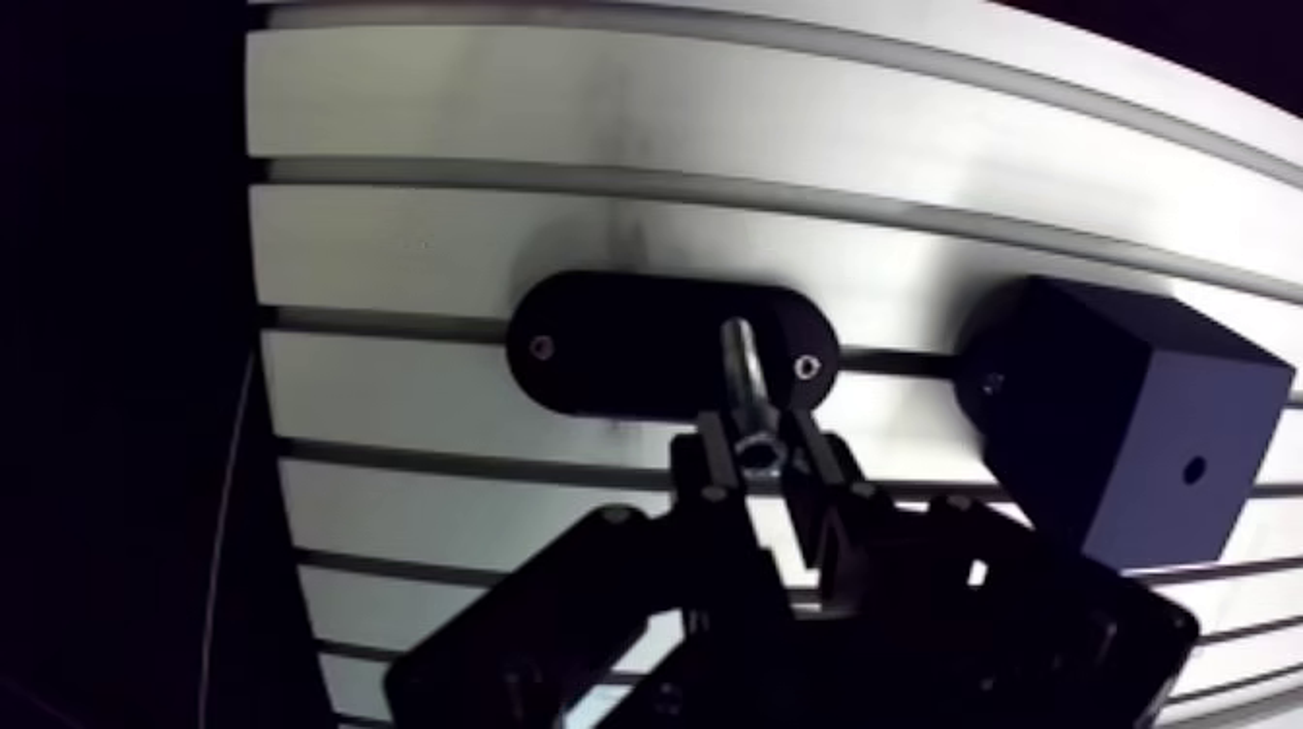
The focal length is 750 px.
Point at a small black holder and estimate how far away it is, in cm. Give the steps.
Location: (613, 332)
Edges: (509, 337), (837, 362)
Apparent size = √((837 − 509)² + (362 − 337)²) = 329 px
Physical size ≈ 10.2 cm
Distance from the camera = focal length × physical size / apparent size = 750 × 10.2 / 329 = 23.3 cm
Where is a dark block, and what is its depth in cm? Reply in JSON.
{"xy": [1123, 398], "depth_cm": 17.5}
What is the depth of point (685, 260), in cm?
22.6
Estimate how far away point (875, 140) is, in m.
0.210
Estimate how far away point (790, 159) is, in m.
0.213
